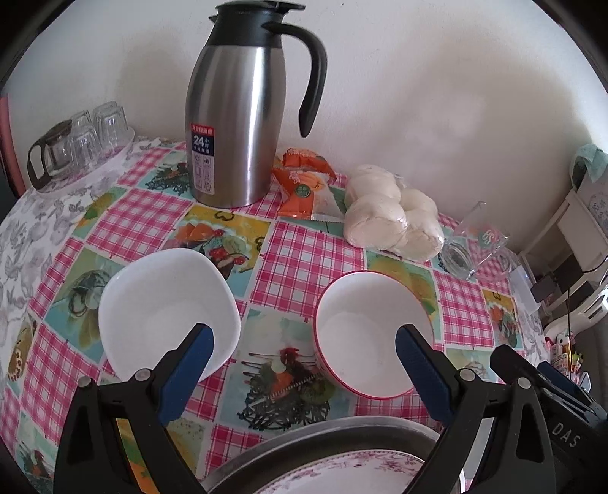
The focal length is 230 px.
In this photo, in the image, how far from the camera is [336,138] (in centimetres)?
40.1

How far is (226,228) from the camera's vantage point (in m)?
0.282

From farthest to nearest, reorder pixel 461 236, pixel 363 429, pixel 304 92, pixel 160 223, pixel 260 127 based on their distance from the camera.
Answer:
1. pixel 304 92
2. pixel 461 236
3. pixel 160 223
4. pixel 260 127
5. pixel 363 429

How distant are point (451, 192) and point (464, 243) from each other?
0.681ft

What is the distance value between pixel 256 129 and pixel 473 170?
1.488ft

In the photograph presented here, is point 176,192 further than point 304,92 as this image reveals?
No

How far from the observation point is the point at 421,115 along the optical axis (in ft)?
1.082

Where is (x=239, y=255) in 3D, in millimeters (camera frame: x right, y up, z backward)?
(-73, 7, -263)

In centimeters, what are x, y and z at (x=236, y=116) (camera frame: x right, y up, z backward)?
(-7.1, 15.6, -21.1)

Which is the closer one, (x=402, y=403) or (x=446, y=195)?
(x=402, y=403)

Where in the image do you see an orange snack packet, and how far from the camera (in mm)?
(304,186), 293 mm

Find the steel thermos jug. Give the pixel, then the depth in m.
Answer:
(236, 129), 0.221 m

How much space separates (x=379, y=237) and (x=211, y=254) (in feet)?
0.679

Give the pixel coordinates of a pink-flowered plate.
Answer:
(342, 475)

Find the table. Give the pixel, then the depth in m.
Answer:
(304,258), 0.277 m

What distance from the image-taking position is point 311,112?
208mm

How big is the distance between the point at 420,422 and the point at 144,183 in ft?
1.641

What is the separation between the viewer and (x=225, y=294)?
16.5 centimetres

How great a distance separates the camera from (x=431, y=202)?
1.000 feet

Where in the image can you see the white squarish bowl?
[167, 308]

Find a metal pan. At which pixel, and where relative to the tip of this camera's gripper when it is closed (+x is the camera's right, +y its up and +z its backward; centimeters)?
(323, 448), offset (1.4, -8.6, 1.6)

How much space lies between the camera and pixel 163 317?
19.6 centimetres

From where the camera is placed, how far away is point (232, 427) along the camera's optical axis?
0.156m
